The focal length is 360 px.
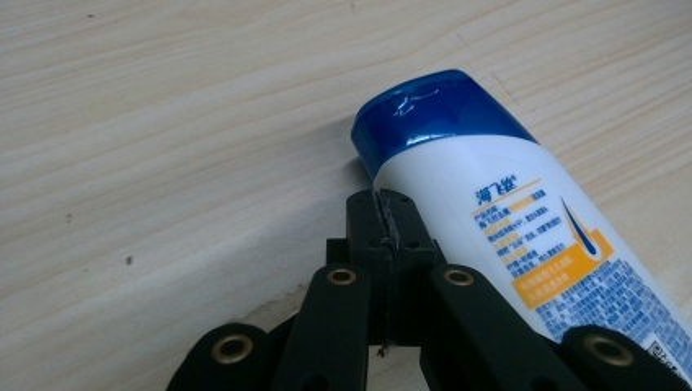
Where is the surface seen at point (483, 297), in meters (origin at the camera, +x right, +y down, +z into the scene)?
(0.025, 0.019, 0.065)

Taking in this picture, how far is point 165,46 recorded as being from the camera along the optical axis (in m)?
0.150

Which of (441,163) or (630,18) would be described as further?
(630,18)

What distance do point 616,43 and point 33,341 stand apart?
265 mm

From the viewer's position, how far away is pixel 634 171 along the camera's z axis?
0.477ft

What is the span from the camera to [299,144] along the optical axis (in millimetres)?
137

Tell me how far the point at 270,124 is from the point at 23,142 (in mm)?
89

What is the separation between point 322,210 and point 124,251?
6.7cm

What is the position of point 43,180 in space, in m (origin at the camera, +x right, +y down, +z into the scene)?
(-0.107, -0.006, 0.124)

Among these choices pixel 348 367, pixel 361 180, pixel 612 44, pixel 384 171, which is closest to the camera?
pixel 348 367

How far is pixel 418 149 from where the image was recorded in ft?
0.376

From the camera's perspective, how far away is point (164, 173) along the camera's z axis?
0.128 m

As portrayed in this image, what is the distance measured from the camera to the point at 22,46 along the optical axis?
0.144 metres

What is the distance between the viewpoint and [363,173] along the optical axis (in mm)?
134

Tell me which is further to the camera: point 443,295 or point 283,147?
point 283,147

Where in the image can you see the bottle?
(523, 237)

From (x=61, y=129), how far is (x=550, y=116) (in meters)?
0.197

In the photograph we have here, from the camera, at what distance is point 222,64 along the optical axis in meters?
0.149
